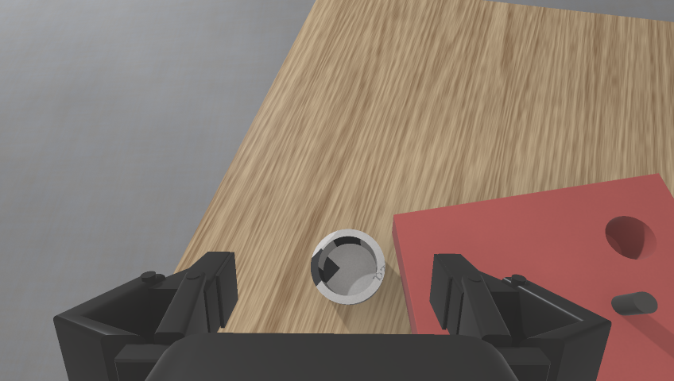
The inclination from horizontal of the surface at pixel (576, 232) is 0°.
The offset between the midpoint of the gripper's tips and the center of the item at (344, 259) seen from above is 12 millimetres.
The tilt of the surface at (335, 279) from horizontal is 0°.
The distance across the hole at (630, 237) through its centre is 20 millimetres.
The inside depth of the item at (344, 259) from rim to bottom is 12 millimetres.
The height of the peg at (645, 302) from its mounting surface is 13 millimetres.
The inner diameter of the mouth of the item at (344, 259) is 31 millimetres.
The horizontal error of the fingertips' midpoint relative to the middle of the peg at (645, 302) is 117 millimetres.
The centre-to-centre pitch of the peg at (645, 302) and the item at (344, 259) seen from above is 116 millimetres.
